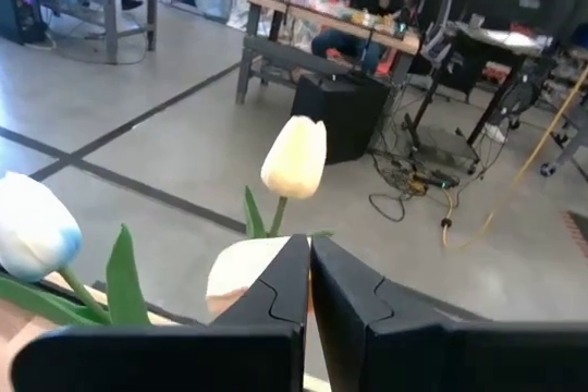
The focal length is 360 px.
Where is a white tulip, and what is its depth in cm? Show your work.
Pixel: (26, 219)
Endpoints: (0, 180), (54, 270)
Apparent span = √((54 - 0)² + (270 - 180)²) = 105 px
Physical span ≈ 4.4 cm
Depth = focal length × physical span / apparent span = 360 × 4.4 / 105 = 15.1 cm
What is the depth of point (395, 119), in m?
3.379
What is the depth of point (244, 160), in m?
2.273
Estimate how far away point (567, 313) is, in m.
1.830
